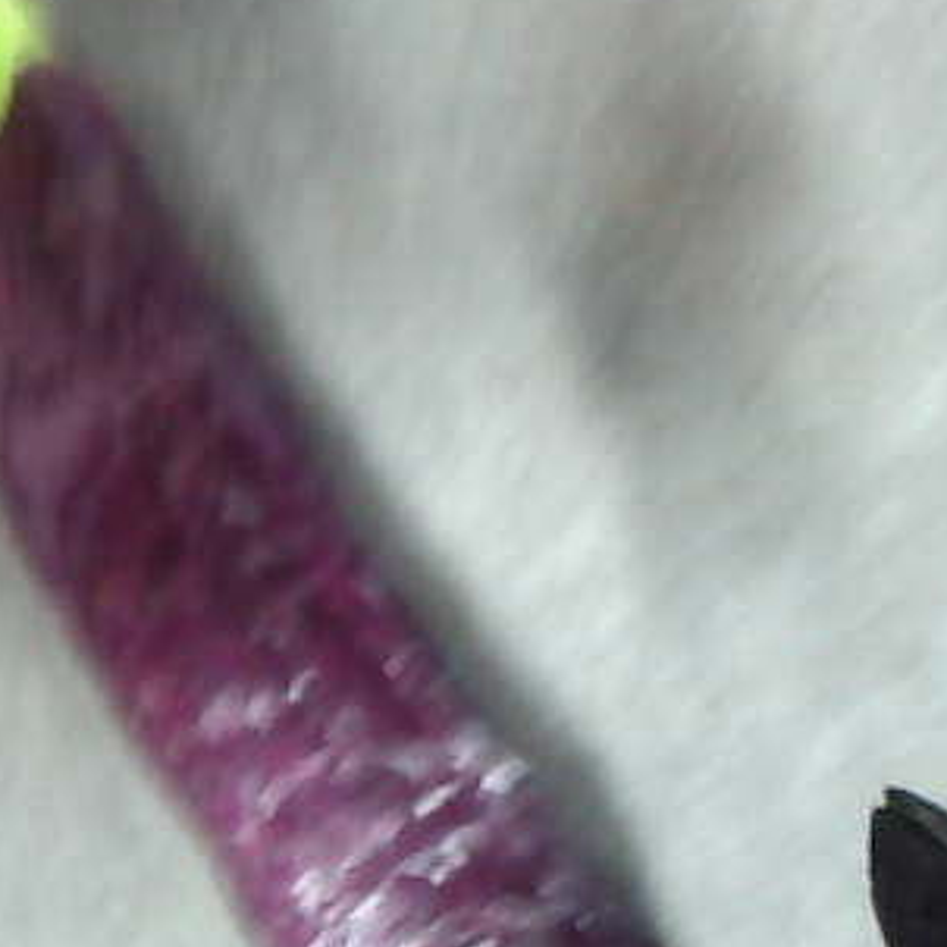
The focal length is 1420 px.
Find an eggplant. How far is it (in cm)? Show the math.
Position in the image: (315, 747)
Edge pixels: (89, 653), (333, 493)
Size in pixels = sqrt((333 - 89)^2 + (653 - 493)^2) = 292 px
Actual size: about 3.1 cm
Depth = focal length * actual size / size in pixels = 1420 * 3.1 / 292 = 15.1 cm
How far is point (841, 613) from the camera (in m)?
0.19
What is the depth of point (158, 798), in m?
0.18
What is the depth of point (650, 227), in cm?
18.4
